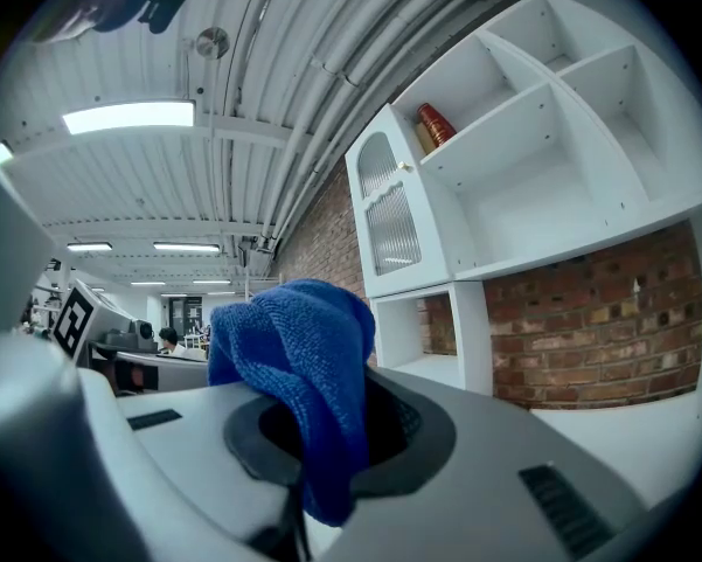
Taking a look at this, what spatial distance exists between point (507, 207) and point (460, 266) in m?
0.276

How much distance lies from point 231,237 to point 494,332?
391.9 cm

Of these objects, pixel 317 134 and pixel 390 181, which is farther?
pixel 317 134

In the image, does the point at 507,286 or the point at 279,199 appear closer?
the point at 507,286

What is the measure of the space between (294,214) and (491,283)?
2.386 meters

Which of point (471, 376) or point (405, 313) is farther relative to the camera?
point (405, 313)

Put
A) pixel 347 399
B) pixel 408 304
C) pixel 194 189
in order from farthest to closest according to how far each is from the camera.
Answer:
pixel 194 189
pixel 408 304
pixel 347 399

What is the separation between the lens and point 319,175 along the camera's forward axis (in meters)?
1.558

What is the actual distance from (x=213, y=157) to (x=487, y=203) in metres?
2.259

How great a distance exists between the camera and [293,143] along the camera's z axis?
1128 millimetres

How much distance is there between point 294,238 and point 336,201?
124.3 centimetres

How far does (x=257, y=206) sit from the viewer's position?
94.20 inches

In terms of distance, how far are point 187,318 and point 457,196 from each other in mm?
5697

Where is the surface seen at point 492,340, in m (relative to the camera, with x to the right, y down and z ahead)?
(0.500, 0.211, 0.513)

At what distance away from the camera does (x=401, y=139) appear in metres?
0.436

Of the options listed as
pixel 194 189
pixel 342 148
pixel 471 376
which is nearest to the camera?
pixel 471 376

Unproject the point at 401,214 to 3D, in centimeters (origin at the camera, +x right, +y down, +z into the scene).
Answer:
(14.3, -18.9, 47.4)

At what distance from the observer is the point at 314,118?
120.9 centimetres

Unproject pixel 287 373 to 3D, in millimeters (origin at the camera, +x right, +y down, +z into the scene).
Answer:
(-25, 37, 64)

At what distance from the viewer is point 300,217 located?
2.258m

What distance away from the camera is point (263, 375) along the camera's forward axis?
6.0 centimetres

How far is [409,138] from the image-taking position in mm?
445

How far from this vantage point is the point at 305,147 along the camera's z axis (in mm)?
1413
